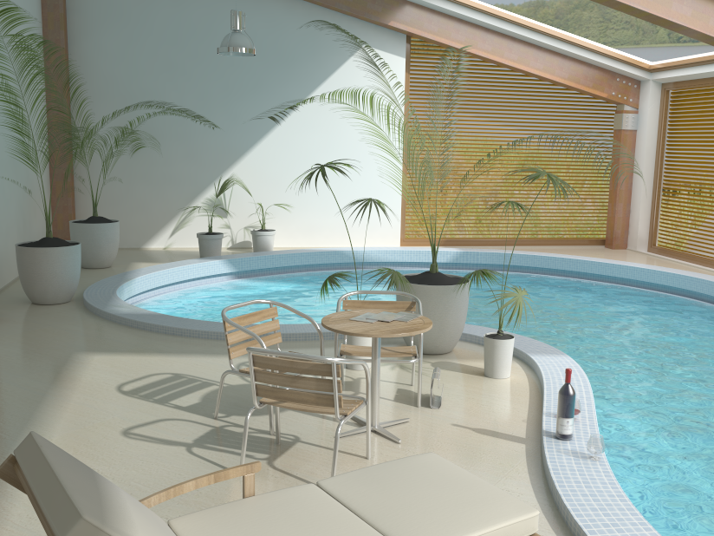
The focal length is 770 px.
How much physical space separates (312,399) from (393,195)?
9.63m

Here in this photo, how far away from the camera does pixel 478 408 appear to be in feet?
17.6

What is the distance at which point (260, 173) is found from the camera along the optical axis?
42.8ft

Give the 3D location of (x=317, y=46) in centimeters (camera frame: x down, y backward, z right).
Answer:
(-368, -1288, -65)

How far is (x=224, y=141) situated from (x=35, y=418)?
8.35m

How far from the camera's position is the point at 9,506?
152 inches

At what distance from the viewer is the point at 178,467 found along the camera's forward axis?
4.34 m

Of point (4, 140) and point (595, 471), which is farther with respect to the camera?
point (4, 140)

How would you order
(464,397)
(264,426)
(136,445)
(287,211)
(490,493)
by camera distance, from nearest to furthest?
(490,493) → (136,445) → (264,426) → (464,397) → (287,211)

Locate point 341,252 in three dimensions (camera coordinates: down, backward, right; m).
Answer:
(-0.25, -12.67, -0.25)

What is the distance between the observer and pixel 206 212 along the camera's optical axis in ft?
42.6

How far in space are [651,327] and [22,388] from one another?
6841mm

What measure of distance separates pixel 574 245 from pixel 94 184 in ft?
28.3

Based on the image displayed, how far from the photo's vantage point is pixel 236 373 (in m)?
4.96

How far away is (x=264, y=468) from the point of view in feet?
14.2

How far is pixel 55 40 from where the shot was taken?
11839 mm

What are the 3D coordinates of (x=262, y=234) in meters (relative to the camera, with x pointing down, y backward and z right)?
(-0.54, -12.56, -1.52)

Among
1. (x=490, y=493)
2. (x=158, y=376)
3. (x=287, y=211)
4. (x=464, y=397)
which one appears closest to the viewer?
(x=490, y=493)

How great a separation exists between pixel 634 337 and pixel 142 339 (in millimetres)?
5289

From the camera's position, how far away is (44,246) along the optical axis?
8.37 meters

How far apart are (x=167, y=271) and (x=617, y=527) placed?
315 inches

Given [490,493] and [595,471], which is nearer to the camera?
[490,493]

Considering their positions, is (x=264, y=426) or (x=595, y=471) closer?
(x=595, y=471)
